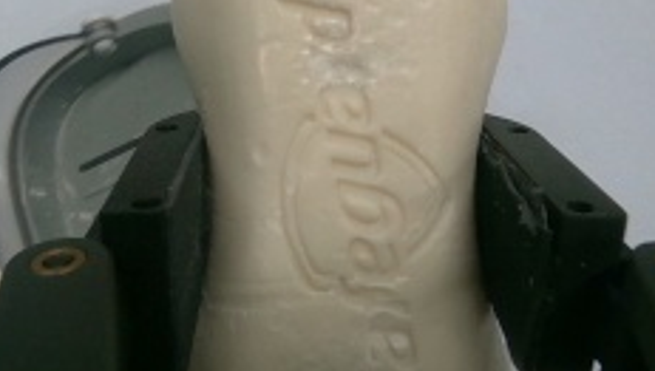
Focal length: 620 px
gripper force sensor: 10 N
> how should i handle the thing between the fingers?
grip it gently at the narrow middle, since its smooth surface could slip.
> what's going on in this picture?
a cream-coloured bar with raised lettering sits between two black gripper fingers, with part of a grey dish-like object behind it on a pale surface.
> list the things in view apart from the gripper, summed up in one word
toiletries
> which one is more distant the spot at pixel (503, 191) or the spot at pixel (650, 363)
The spot at pixel (503, 191)
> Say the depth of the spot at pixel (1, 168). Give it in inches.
6.1 inches
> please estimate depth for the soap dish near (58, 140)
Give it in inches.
6.7 inches
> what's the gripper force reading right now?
10 N
